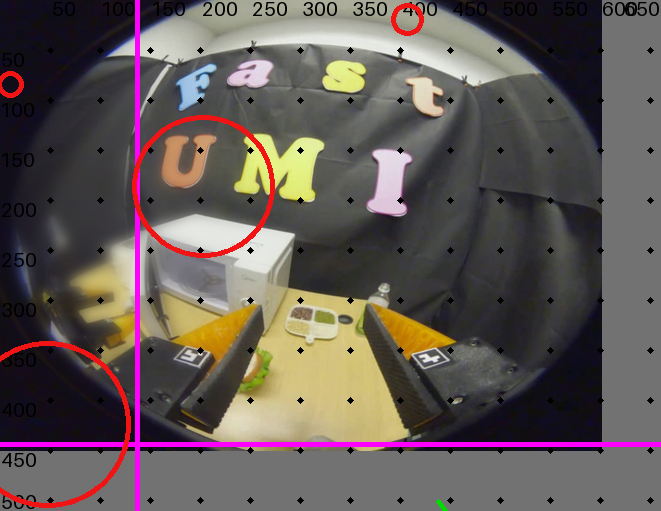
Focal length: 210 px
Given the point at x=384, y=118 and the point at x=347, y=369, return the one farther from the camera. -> The point at x=384, y=118.
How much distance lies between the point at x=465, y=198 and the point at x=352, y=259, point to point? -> 58.6 centimetres.
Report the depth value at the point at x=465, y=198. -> 62.6 centimetres.
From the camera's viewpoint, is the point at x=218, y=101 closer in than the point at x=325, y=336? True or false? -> False.
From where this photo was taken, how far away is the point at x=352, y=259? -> 80.3 centimetres.
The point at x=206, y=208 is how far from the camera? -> 86.4 centimetres.
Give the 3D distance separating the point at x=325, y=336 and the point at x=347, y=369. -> 13.5 centimetres.
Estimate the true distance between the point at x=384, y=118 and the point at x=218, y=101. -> 77.3 centimetres.
